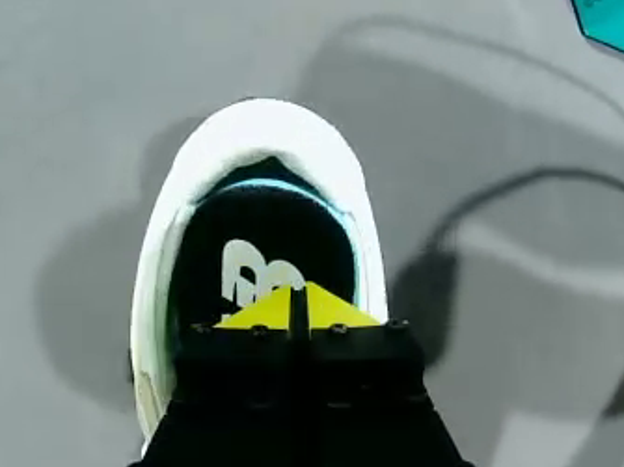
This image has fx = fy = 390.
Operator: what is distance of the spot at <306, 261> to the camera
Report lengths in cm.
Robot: 11.9 cm or so.
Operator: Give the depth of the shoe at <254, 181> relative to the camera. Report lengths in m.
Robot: It's about 0.109 m away.
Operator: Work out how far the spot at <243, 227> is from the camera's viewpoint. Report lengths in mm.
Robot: Maybe 117 mm.
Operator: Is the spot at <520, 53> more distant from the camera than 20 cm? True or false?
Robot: True
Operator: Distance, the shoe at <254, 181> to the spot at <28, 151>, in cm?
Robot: Estimated: 17.0 cm.
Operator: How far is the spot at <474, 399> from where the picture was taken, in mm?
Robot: Somewhere near 221 mm.
